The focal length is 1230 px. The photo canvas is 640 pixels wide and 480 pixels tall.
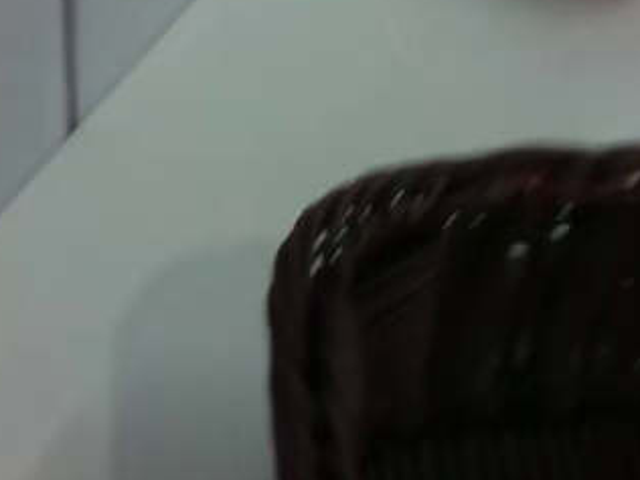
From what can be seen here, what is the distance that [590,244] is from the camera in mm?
308

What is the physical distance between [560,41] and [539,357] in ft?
0.467

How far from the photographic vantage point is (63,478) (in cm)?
33.0

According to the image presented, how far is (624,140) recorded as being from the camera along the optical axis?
42.2 cm

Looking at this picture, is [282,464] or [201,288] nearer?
[282,464]

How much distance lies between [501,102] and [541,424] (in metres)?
0.119

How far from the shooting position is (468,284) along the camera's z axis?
0.310 m

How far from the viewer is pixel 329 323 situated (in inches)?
10.15

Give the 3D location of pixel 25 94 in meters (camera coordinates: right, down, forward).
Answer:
(-0.082, -0.041, 0.337)

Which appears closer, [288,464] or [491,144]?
[288,464]

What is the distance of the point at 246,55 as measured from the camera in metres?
0.410

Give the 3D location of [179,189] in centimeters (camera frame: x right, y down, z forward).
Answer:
(-4.3, -1.6, 38.0)

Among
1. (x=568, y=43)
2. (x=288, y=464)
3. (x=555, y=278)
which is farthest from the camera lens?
(x=568, y=43)

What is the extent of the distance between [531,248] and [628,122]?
0.139m

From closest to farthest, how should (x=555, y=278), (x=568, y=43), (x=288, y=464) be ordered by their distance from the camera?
(x=288, y=464) < (x=555, y=278) < (x=568, y=43)

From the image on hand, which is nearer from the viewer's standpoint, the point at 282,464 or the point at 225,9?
the point at 282,464

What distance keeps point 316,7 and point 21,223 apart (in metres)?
0.131

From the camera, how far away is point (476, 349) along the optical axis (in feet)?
1.089

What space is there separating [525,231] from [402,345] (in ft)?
0.144

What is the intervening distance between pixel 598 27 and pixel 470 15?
46 mm

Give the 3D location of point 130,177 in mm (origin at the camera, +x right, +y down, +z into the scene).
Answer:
(-59, -19, 379)

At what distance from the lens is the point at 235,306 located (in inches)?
14.30

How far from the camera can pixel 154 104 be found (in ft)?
1.292
